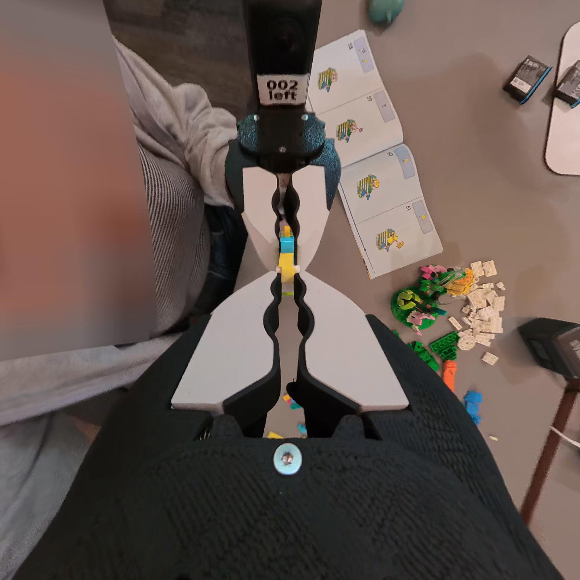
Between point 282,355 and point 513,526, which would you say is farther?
point 282,355

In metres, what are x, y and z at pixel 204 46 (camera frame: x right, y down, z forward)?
(-0.398, -1.131, 1.131)

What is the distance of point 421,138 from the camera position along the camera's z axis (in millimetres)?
399

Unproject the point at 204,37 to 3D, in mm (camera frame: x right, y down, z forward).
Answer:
(-396, -1169, 1128)

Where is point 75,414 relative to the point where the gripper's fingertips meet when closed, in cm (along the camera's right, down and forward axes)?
(-22.6, 14.0, 11.4)

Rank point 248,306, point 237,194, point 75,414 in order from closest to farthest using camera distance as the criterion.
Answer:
point 248,306, point 237,194, point 75,414

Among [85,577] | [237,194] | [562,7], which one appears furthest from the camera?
[562,7]

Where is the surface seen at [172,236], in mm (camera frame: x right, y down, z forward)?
(-152, -70, 314)

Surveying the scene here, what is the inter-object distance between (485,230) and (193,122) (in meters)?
0.478

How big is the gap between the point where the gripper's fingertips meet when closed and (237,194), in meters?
0.085

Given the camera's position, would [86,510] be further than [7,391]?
No

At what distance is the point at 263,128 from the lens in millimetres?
202

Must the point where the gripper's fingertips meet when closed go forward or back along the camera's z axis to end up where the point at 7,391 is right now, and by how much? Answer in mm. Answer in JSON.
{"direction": "forward", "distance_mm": 41}

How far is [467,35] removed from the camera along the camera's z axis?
15.16 inches

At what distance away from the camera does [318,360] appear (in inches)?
3.02

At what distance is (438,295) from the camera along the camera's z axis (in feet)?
1.275

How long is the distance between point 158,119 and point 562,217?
1.989 feet

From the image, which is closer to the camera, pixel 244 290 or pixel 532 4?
pixel 244 290

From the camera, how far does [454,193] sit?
1.309 ft

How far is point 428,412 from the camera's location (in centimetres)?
6.2

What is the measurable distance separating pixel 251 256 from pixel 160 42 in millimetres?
1424

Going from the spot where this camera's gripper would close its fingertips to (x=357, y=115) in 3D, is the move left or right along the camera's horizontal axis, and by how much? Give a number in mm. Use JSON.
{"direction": "right", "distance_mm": 112}

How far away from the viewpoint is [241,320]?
9.3 centimetres

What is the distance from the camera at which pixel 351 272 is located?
0.420m

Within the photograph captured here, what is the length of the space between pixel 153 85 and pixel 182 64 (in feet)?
3.980

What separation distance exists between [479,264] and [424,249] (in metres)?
0.089

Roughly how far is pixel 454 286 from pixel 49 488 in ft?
1.639
